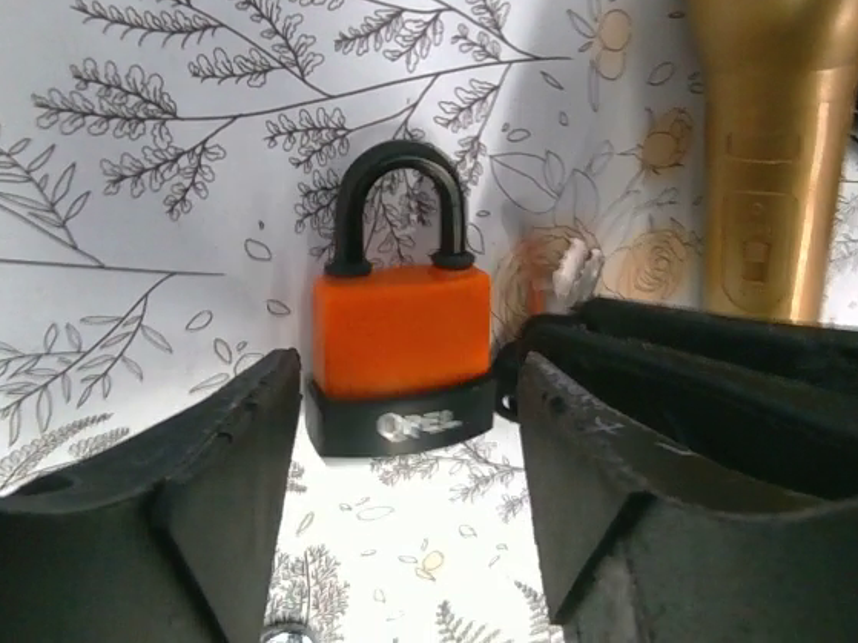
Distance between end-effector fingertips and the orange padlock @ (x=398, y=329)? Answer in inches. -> 0.3 inches
